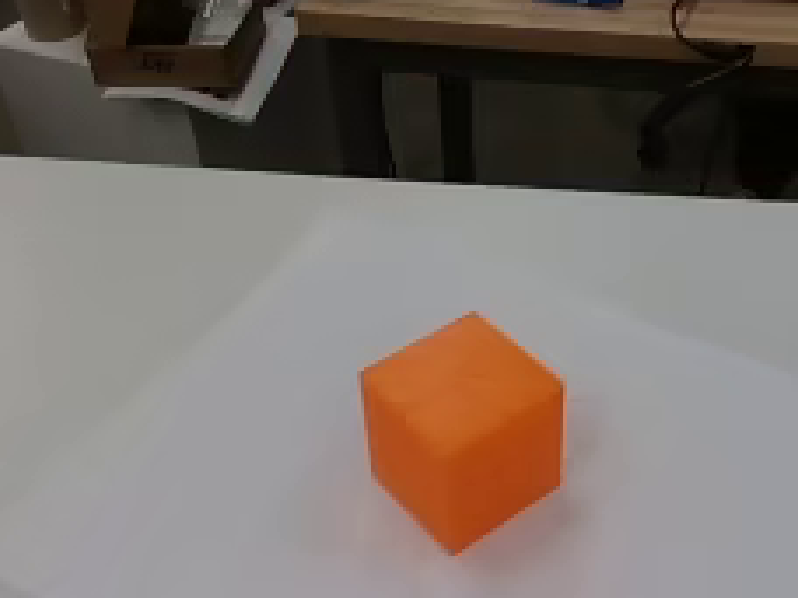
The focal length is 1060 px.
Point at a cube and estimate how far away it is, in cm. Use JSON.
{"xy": [467, 431], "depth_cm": 33.9}
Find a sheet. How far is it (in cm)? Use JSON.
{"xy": [694, 592], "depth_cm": 35.3}
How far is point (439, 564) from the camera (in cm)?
36.3
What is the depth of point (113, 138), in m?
1.679
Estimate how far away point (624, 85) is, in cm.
124.7
